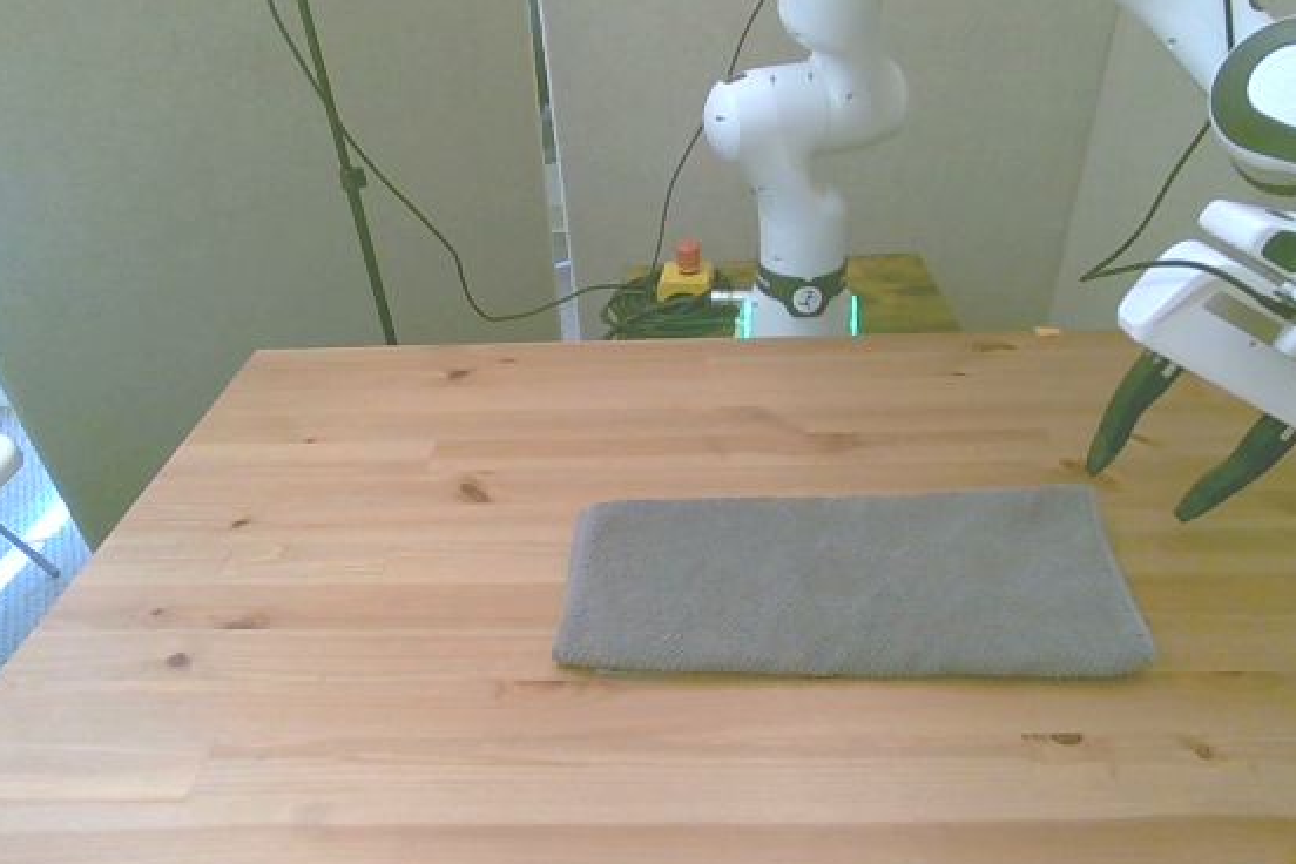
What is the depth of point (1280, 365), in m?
0.613
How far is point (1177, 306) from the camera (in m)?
0.596
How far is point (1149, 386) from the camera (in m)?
0.630
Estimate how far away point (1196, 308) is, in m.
0.597
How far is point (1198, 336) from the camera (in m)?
0.606
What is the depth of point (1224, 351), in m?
0.610
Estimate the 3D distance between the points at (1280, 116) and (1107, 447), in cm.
23.6
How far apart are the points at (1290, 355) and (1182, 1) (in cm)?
29.3
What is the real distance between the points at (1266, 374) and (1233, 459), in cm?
7.6
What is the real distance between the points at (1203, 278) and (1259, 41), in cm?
15.6
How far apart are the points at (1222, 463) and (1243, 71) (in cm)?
27.2
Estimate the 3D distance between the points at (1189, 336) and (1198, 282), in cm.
4.0
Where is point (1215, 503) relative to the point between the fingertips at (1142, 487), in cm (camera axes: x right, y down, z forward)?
4.9, 1.1, -0.8
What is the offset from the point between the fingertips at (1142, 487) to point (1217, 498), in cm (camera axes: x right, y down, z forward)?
5.0, 0.8, -0.9
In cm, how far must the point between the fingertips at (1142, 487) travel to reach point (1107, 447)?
5.3
